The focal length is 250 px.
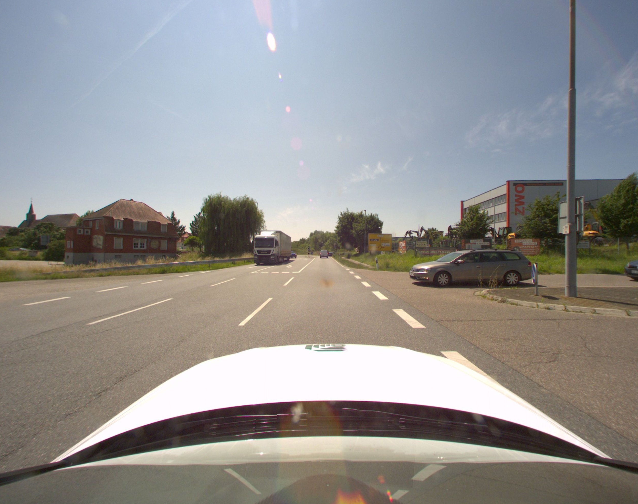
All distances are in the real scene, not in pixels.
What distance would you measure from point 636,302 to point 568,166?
391 centimetres

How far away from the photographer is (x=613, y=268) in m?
13.6

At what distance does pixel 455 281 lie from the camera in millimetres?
9733

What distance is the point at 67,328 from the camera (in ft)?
16.7

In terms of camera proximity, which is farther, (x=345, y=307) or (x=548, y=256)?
(x=548, y=256)

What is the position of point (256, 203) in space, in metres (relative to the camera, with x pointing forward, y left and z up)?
(52.32, 13.12, 10.12)

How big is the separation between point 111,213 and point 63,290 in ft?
150

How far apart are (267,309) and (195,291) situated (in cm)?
474

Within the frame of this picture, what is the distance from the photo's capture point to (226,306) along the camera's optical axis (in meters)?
7.00

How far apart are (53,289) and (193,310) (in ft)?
33.4

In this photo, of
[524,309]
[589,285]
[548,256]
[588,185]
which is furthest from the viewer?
[588,185]

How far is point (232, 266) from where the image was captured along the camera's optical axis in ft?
81.3

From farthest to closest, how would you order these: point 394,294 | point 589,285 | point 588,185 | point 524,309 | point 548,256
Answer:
1. point 588,185
2. point 548,256
3. point 589,285
4. point 394,294
5. point 524,309

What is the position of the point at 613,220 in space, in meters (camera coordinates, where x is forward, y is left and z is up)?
(25.37, -30.56, 3.21)

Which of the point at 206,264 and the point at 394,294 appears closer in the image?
the point at 394,294

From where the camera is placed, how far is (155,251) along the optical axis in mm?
52343

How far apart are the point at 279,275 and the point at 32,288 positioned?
1193 cm

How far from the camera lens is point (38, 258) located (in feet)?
212

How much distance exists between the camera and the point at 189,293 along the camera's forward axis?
9.24 m

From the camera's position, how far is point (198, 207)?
168 feet

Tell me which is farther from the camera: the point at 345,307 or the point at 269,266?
the point at 269,266

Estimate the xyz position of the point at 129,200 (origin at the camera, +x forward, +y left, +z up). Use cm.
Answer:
(5225, 3947, 1057)

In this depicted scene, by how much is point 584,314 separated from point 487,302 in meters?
1.88
